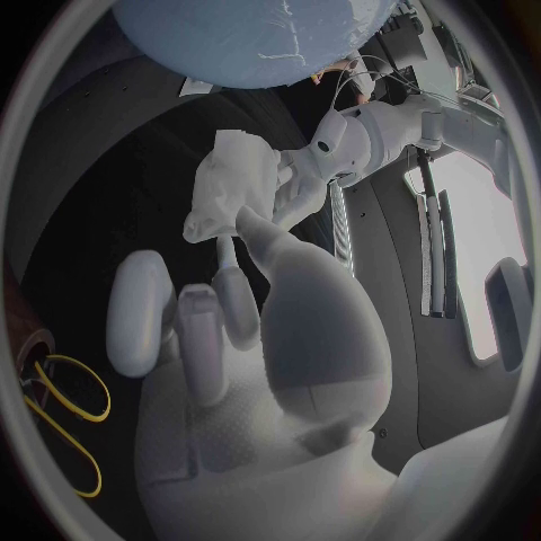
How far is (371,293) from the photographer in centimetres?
128.1
